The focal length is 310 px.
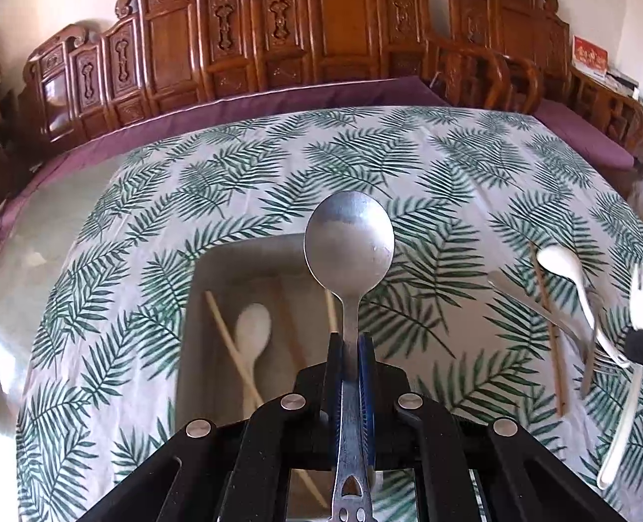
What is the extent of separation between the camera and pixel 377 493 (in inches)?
6.28

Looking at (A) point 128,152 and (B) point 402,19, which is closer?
(A) point 128,152

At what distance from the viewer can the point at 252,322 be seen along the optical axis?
0.244 m

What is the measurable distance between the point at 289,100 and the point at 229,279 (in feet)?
2.782

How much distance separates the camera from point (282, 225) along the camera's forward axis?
33.9 cm

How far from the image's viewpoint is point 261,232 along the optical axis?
33.5cm

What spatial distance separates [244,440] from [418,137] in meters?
0.507

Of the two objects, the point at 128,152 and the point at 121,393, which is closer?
the point at 121,393

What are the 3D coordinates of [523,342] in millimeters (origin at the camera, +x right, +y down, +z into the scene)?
(176, 72, 219)

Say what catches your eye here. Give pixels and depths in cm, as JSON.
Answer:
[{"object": "grey tray", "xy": [247, 256], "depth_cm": 26.0}, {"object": "white spoon", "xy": [252, 326], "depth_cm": 24.0}, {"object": "metal spoon", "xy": [350, 246], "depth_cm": 14.8}, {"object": "palm-leaf tablecloth", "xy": [401, 152], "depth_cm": 43.2}, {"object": "purple cushion", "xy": [302, 92], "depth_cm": 96.1}]

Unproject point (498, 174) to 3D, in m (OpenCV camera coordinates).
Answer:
(0.260, -0.132, 0.388)

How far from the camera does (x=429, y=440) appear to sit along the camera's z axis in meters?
0.060

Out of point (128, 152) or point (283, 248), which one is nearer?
point (283, 248)

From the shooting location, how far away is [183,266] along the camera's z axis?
1.020ft

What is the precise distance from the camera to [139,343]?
0.823 ft

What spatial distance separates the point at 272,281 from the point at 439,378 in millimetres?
169

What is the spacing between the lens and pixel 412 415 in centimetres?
6.9

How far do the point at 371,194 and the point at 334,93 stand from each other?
75.4 centimetres
